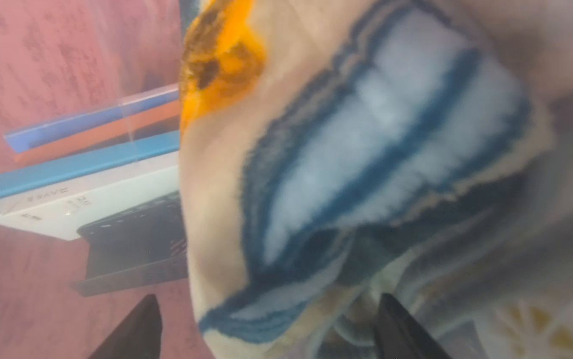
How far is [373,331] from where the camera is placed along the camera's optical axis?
100mm

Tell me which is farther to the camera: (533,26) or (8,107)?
(8,107)

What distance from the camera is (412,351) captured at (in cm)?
7.5

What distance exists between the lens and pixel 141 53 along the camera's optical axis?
449mm

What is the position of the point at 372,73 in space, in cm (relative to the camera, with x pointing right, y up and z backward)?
(2.0, 2.3, -6.5)

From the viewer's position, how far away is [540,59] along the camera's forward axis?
8.8 centimetres

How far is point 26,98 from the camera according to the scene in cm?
45.2

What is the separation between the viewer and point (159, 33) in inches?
16.91

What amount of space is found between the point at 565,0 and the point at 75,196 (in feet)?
1.351

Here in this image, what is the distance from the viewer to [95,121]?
0.357 m

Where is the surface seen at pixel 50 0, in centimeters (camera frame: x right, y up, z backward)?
(-32.1, 22.7, -34.9)

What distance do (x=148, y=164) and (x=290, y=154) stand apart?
33.4 cm

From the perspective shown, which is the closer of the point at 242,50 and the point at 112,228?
the point at 242,50

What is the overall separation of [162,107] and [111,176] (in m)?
0.115

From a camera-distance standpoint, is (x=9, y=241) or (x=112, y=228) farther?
(x=9, y=241)

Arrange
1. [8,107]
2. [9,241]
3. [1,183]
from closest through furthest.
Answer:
[1,183] → [8,107] → [9,241]

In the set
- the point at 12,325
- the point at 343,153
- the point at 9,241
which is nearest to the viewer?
the point at 343,153

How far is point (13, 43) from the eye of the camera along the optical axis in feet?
1.238

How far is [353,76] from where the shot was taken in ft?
0.224

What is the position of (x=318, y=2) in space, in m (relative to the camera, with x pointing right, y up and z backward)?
(0.009, 0.048, -0.079)

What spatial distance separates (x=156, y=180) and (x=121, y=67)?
225 mm

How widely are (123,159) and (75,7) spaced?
0.222 metres

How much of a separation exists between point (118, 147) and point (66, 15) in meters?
0.207
